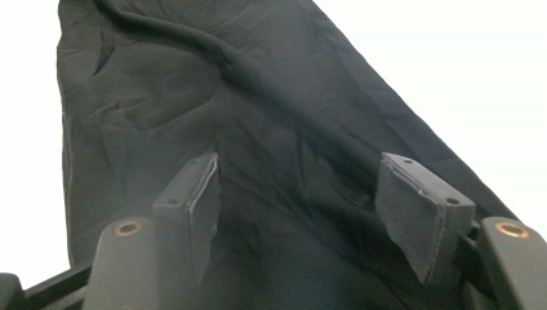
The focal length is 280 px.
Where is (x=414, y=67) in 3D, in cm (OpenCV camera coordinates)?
(10.0, -6.1, 19.8)

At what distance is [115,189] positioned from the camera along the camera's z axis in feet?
0.544

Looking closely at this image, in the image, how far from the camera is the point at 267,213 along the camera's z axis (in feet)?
0.490

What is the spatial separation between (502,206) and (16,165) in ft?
0.949

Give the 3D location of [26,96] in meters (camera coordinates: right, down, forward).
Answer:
(-0.197, -0.047, 0.222)

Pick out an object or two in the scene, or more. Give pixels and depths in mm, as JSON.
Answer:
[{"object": "dark cloth", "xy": [258, 110], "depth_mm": 187}]

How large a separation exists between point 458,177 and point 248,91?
137mm

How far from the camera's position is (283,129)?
17.8 cm

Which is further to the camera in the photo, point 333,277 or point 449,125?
point 449,125

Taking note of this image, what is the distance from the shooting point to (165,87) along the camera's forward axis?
0.671ft

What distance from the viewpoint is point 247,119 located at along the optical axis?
0.184 metres

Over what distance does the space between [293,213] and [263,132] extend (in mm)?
57

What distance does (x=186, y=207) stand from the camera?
0.218 feet

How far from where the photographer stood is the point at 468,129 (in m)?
0.166

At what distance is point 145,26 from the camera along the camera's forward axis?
23.6cm

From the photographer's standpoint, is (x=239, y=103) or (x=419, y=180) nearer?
(x=419, y=180)

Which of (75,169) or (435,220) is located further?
(75,169)

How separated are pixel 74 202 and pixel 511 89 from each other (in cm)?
27.8
